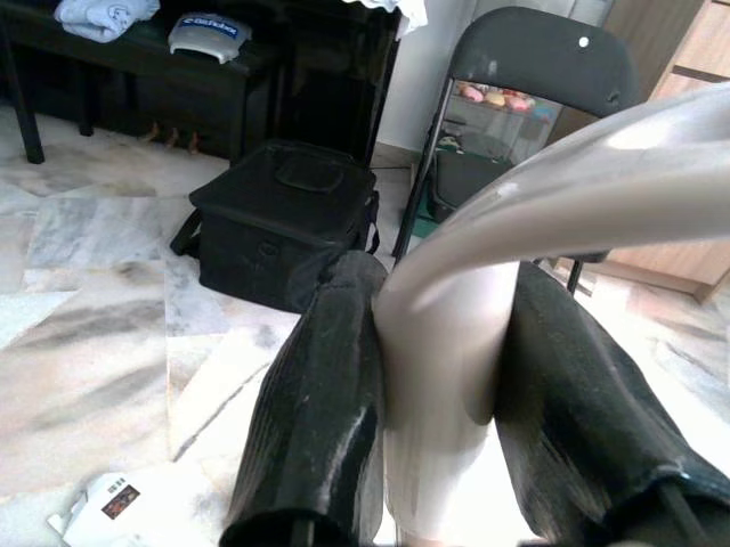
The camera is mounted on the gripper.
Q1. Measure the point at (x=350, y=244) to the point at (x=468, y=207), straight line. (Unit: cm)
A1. ~94.2 centimeters

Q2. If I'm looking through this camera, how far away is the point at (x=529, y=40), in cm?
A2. ~98.8 centimeters

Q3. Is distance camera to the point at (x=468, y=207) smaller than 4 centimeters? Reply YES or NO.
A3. NO

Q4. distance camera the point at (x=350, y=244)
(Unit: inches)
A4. ~39.5 inches

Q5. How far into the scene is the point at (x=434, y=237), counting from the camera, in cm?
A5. ~6.2 centimeters

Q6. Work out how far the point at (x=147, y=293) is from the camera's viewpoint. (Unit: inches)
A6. ~40.1 inches

